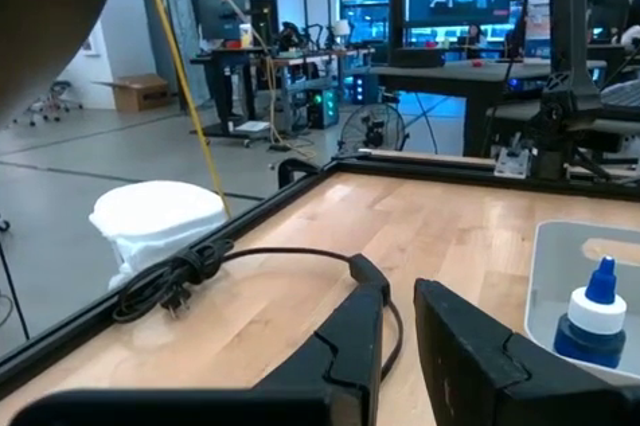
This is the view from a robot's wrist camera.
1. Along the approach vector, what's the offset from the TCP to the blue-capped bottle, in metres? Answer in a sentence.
Only counting the approach direction, the blue-capped bottle is forward of the fingertip plane by 0.110 m.
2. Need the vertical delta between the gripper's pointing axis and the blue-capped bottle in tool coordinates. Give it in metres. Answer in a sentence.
Measured in the wrist cam image, the blue-capped bottle's vertical distance from the end effector's aim line is 0.091 m down.
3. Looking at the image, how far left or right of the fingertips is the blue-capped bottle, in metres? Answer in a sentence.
Seen from the wrist camera, the blue-capped bottle is offset from the fingertips by 0.123 m to the right.
